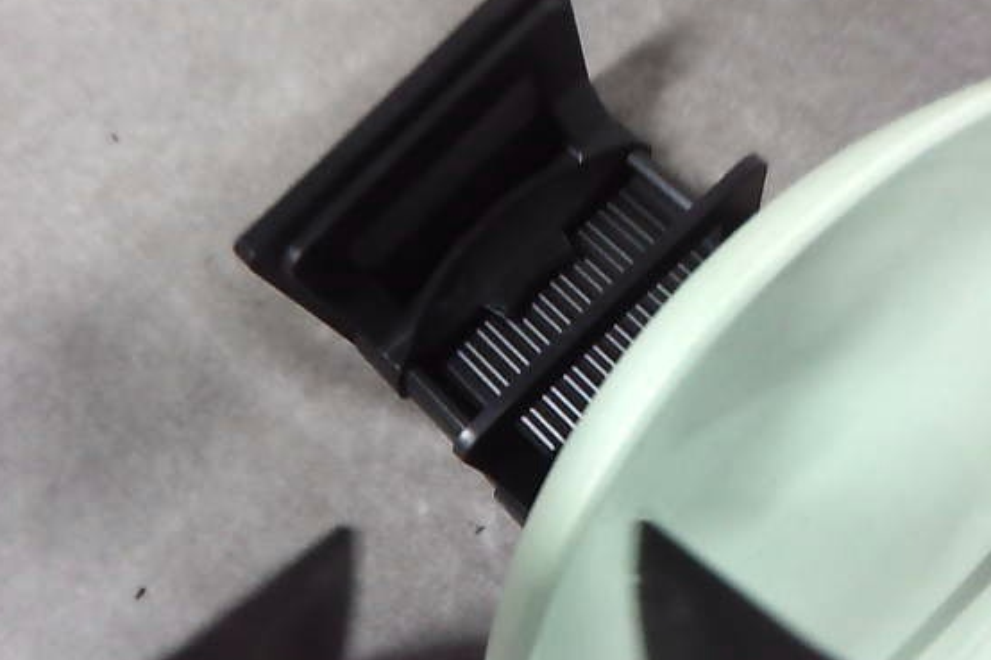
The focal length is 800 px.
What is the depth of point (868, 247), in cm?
12.8
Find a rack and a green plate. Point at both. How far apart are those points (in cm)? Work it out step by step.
Rack: pixel (424, 235), depth ≈ 24.3 cm
Green plate: pixel (798, 415), depth ≈ 15.0 cm
Offset across the image ≈ 9.1 cm
Depth offset = 24.3 - 15.0 = 9.3 cm
Distance = √(offset across the image² + depth offset²) = √(9.1² + 9.3²) = 13.0 cm
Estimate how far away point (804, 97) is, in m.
0.274
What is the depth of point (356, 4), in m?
0.319
